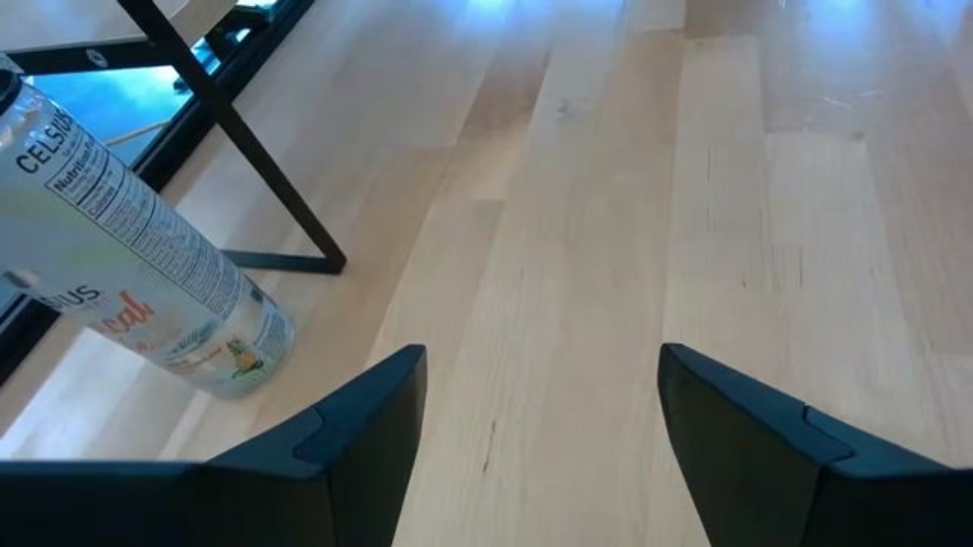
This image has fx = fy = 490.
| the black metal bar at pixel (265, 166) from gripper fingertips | 17.6 cm |
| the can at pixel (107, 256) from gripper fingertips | 16.2 cm |
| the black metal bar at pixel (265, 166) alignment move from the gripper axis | 11.4 cm to the left, 2.7 cm up |
